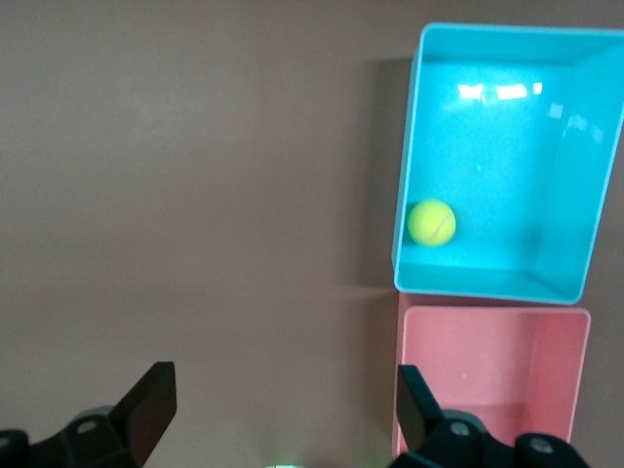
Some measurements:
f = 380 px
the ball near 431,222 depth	48.8 cm.
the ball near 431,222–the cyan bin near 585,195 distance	17.8 cm.
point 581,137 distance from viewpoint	45.6 cm.
